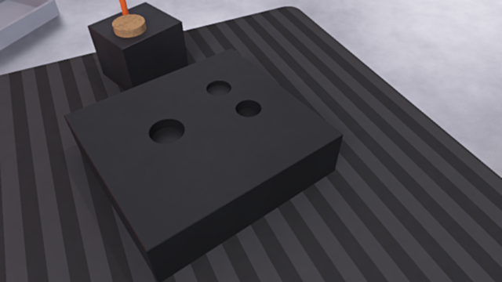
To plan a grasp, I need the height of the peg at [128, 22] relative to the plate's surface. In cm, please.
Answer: 0.7 centimetres
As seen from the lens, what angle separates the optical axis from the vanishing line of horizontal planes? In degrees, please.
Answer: 46°
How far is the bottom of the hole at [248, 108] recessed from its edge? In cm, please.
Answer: 0.8 centimetres
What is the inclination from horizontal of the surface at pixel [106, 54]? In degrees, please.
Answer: 90°
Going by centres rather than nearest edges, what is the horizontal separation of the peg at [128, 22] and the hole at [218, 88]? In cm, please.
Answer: 10.2 centimetres
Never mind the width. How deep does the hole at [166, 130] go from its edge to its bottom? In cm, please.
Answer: 0.8 centimetres
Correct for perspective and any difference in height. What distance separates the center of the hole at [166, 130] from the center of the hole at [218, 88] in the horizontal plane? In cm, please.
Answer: 5.7 centimetres
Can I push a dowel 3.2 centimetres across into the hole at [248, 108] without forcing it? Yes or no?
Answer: no
